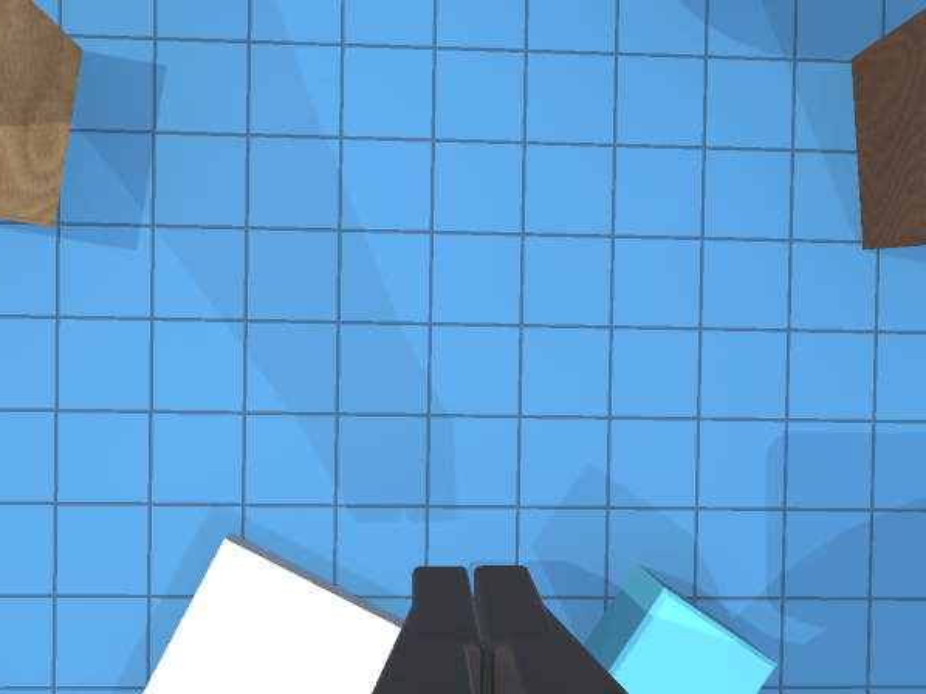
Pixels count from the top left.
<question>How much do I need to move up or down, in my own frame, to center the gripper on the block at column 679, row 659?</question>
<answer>Approximately 9 millimeters down.</answer>
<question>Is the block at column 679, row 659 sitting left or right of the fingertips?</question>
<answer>Going by the photo, right.</answer>
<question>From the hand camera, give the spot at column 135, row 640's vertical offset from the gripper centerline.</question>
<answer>Just 11 millimeters down.</answer>
